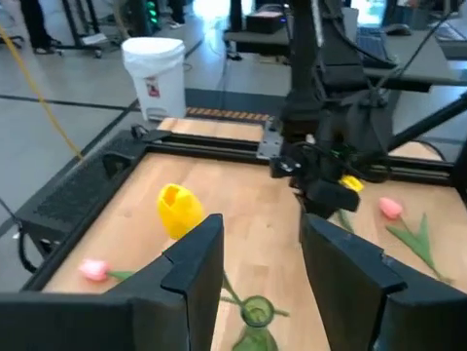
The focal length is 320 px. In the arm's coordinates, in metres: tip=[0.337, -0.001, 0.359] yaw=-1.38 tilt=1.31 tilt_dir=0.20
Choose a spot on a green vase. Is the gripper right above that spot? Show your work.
Green vase: at (257, 306)
Going straight down, the gripper lands: below the picture
Error right in the picture ≈ 0.011 m
Error up in the picture ≈ 0.126 m
Picture right, in the arm's axes = (cos(yaw), sin(yaw)) = (cos(-1.38), sin(-1.38)) = (0.190, -0.982)
Picture up, in the arm's axes = (-sin(yaw), cos(yaw)) = (0.982, 0.190)
Move = error right × picture right + error up × picture up = 0.011 × (0.190, -0.982) + 0.126 × (0.982, 0.190) = (0.126, 0.013) m
Goal = tip + move = (0.337, -0.001) + (0.126, 0.013) = (0.463, 0.012) m
Distance to move = √(0.126² + 0.013²) = 0.127 m
Lined up (within 0.02 m)? 0.127 ≥ 0.02, so no
